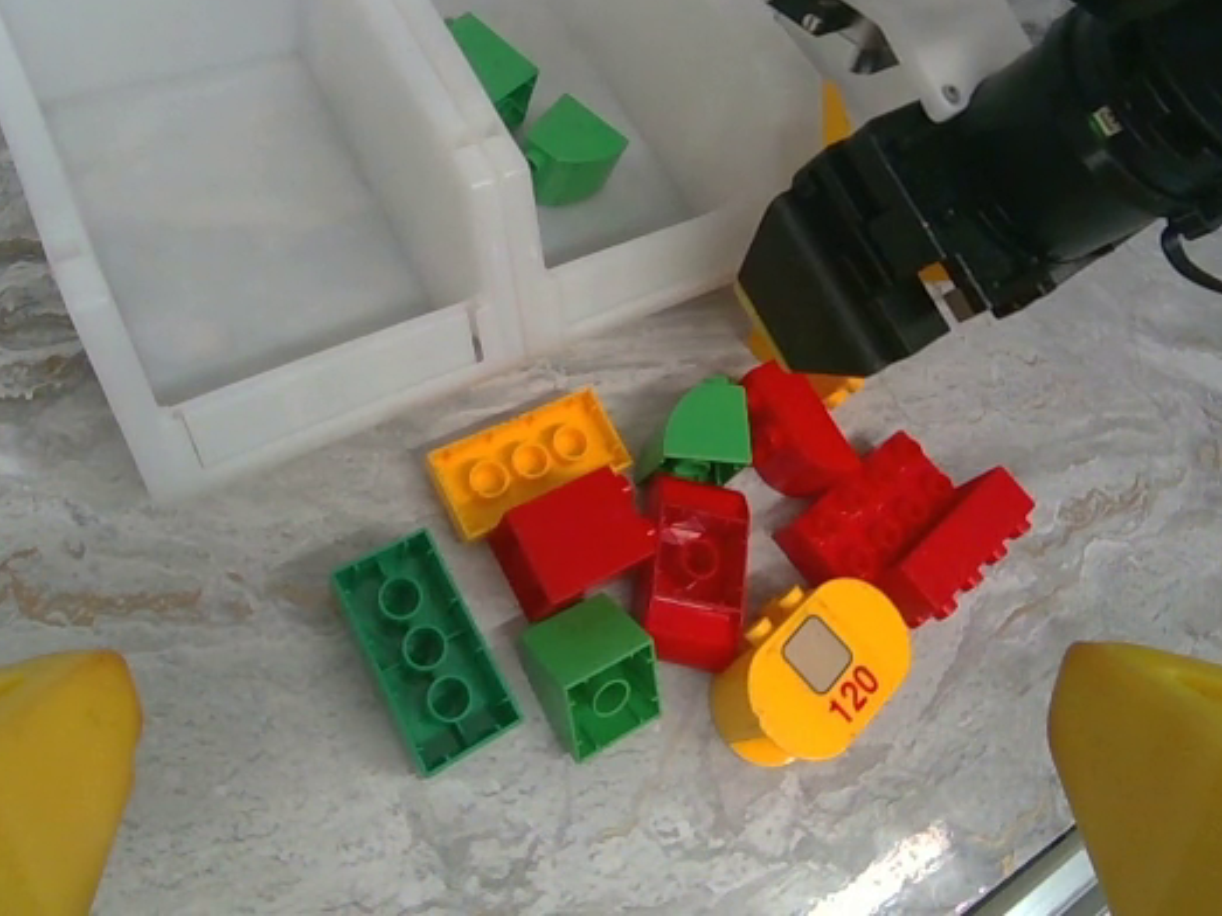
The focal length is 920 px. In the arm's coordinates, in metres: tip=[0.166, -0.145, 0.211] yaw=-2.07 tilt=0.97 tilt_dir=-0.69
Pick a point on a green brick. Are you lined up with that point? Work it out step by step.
Green brick: pixel (442, 688)
Spot straight below the gripper: (413, 797)
Error right in the picture: about 0.005 m
Error up in the picture: about 0.029 m
Picture right, in the arm's axes = (cos(yaw), sin(yaw)) = (cos(-2.07), sin(-2.07)) = (-0.479, -0.878)
Picture up, in the arm's axes = (-sin(yaw), cos(yaw)) = (0.878, -0.479)
Move = error right * picture right + error up * picture up = 0.005 * (-0.479, -0.878) + 0.029 * (0.878, -0.479) = (0.023, -0.018) m
Goal = tip + move = (0.166, -0.145) + (0.023, -0.018) = (0.189, -0.163) m
Length of the move = sqrt(0.023^2 + (-0.018)^2) = 0.029 m
Lined up (within 0.02 m)? 0.029 >= 0.02, so no
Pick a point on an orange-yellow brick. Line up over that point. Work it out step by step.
Orange-yellow brick: pixel (505, 466)
Spot straight below the gripper: (413, 797)
Error right in the picture: about 0.022 m
Error up in the picture: about 0.102 m
Picture right, in the arm's axes = (cos(yaw), sin(yaw)) = (cos(-2.07), sin(-2.07)) = (-0.479, -0.878)
Picture up, in the arm's axes = (-sin(yaw), cos(yaw)) = (0.878, -0.479)
Move = error right * picture right + error up * picture up = 0.022 * (-0.479, -0.878) + 0.102 * (0.878, -0.479) = (0.079, -0.068) m
Goal = tip + move = (0.166, -0.145) + (0.079, -0.068) = (0.245, -0.213) m
Length of the move = sqrt(0.079^2 + (-0.068)^2) = 0.104 m
Already lined up (within 0.02 m)? 0.104 >= 0.02, so no
